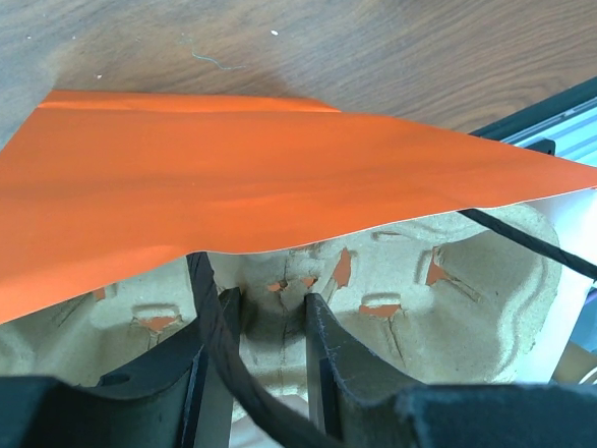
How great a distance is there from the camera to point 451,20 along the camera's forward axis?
14.86 inches

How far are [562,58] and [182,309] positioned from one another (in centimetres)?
49.7

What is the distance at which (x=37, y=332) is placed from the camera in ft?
0.484

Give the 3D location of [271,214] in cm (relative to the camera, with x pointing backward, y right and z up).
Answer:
(-12.9, -0.9, 0.3)

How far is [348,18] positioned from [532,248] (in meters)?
0.272

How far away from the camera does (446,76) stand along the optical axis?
15.86 inches

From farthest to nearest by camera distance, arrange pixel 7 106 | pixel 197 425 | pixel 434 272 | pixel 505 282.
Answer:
pixel 7 106, pixel 434 272, pixel 505 282, pixel 197 425

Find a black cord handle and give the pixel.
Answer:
(269, 412)

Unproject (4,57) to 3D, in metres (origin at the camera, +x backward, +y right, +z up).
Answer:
(-0.266, -0.199, 0.112)

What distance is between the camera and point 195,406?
0.072 metres

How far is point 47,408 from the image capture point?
3.3 cm

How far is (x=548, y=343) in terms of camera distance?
158 millimetres

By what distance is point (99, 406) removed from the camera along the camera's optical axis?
0.136ft

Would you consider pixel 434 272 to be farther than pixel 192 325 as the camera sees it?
Yes

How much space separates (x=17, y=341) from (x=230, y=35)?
261 mm

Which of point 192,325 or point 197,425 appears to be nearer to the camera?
point 197,425

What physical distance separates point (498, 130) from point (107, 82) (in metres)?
0.410

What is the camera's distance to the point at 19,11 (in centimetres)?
25.9
